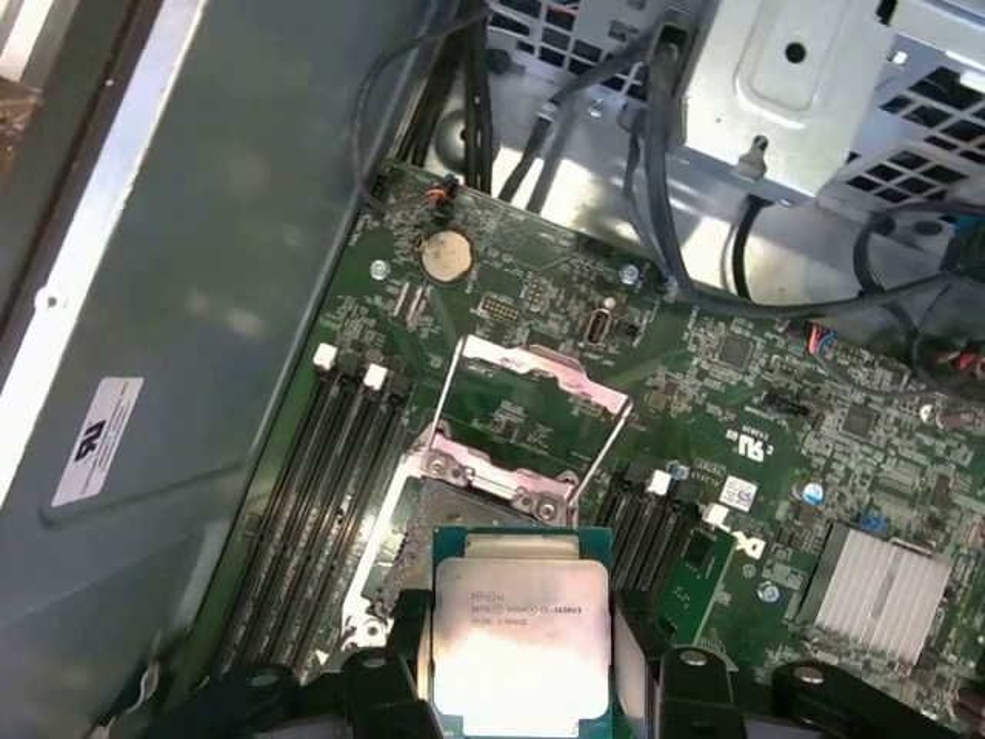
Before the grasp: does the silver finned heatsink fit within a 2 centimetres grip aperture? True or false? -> false
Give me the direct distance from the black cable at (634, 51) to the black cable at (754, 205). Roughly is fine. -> The 3D distance between the black cable at (634, 51) and the black cable at (754, 205) comes to 8 centimetres.
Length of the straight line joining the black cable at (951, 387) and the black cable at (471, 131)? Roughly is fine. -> In the real scene, the black cable at (951, 387) and the black cable at (471, 131) are separated by 22 centimetres, point to point.
